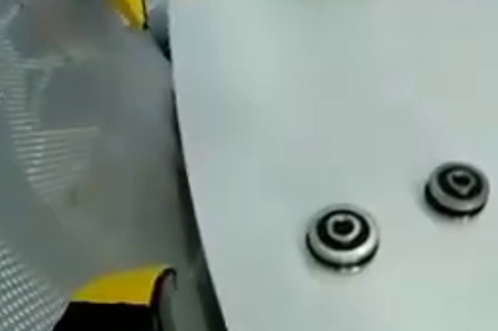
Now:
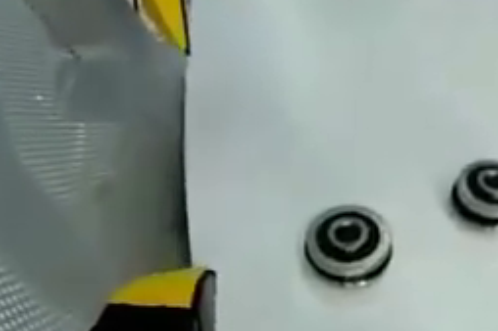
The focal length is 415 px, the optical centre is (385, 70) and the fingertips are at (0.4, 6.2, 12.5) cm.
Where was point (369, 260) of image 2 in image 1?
[361, 249]
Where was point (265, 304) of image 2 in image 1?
[271, 289]
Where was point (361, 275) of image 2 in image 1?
[354, 262]
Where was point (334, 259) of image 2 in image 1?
[332, 248]
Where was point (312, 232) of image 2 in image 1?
[313, 225]
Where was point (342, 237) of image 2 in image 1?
[338, 230]
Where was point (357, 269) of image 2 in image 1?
[351, 257]
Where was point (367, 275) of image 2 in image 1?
[359, 262]
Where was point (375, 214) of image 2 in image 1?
[364, 211]
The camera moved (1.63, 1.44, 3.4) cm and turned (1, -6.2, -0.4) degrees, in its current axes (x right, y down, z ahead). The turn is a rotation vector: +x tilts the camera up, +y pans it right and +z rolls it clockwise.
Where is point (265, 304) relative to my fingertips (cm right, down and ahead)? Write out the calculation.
Same point in image 1: (271, 289)
Lens distortion: large, but it mostly cancels out here
With the camera's turn undone = (271, 289) rotated by (-1, 6.2, 0.4) degrees = (316, 292)
Shift in x = 316 - 265 = 51 px
Pixels from centre = 316 - 385 = -69 px
Depth = (focal length · move right - pixels from centre · move ahead) / shift = (415 · 1.63 - (-69) · 3.4) / 51 = (676.45 - (-234.6)) / 51 = 911.05 / 51 = 17.9 cm
Right of the camera ≈ -6.0 cm
Down from the camera ≈ 11.8 cm
From the fingertips = (right, down, depth) - fingertips = (-6.0, 11.8, 17.9) - (0.4, 6.2, 12.5) = (-6.4, 5.6, 5.4) cm
Would the fingertips close on that exact spot? no
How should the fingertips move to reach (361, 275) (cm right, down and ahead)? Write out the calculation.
Same point in image 1: (354, 262)
Lens distortion: large, but it mostly cancels out here
With the camera's turn undone = (354, 262) rotated by (-1, 6.2, 0.4) degrees = (398, 270)
Shift in x = 398 - 361 = 37 px
Pixels from centre = 398 - 385 = 13 px
Depth = (focal length · move right - pixels from centre · move ahead) / shift = (415 · 1.63 - 13 · 3.4) / 37 = (676.45 - 44.2) / 37 = 632.25 / 37 = 17.1 cm
Right of the camera ≈ -1.1 cm
Down from the camera ≈ 9.2 cm
From the fingertips = (right, down, depth) - fingertips = (-1.1, 9.2, 17.1) - (0.4, 6.2, 12.5) = (-1.5, 3.0, 4.6) cm
Would the fingertips close on that exact spot? no
